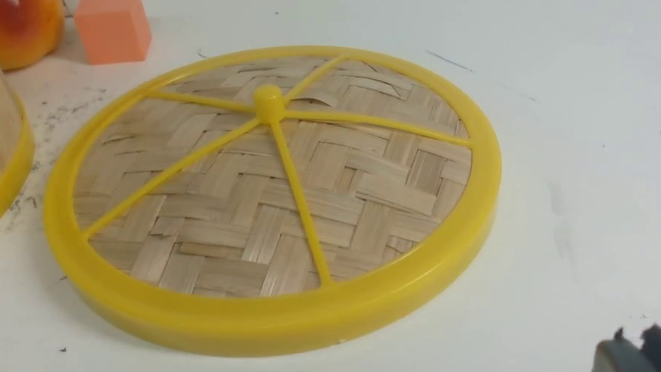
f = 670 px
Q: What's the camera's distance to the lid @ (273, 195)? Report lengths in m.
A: 0.302 m
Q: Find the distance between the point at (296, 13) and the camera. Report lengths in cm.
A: 49.5 cm
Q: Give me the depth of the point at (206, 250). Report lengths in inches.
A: 11.3 in
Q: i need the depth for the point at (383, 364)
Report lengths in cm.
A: 26.1 cm
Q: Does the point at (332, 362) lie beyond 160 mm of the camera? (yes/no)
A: yes
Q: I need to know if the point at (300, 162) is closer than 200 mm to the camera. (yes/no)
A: no
